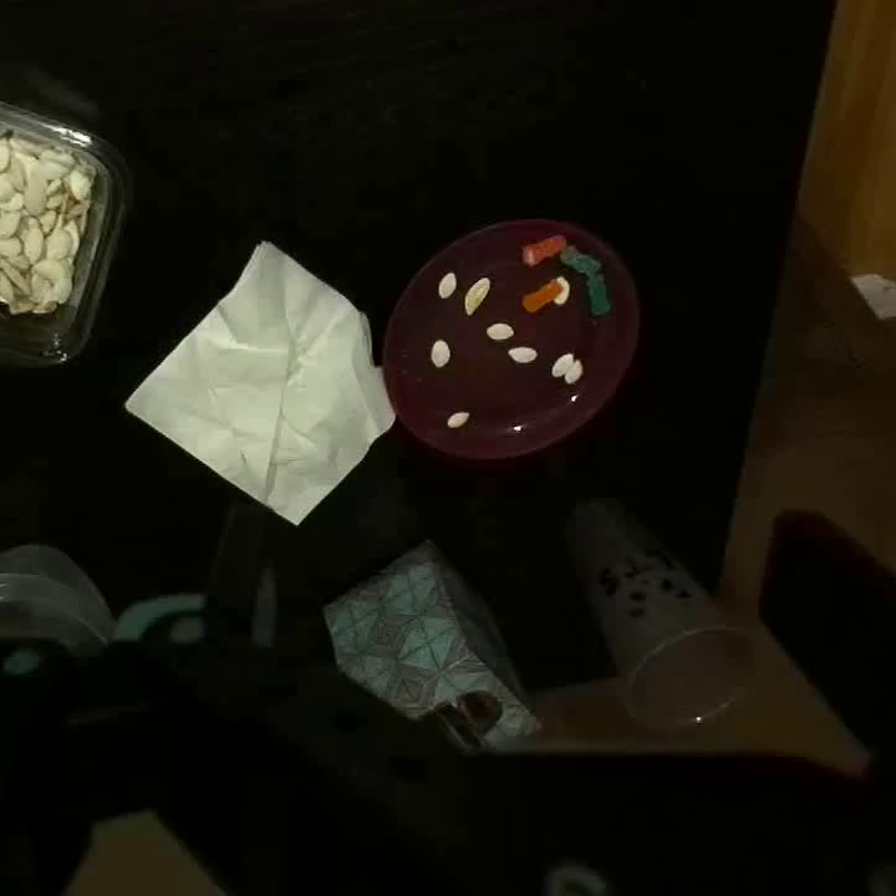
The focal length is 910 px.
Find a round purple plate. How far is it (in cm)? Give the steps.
Location: (528, 408)
Edges: (385, 339), (636, 339)
Size in pixels = 636 − 385 = 251 px
Actual size ≈ 18.3 cm
Depth = focal length × actual size ÷ size in pixels = 910 × 18.3 ÷ 251 = 66.3 cm
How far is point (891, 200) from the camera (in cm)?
141.0
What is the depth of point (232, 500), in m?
0.694
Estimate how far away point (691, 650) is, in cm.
63.8
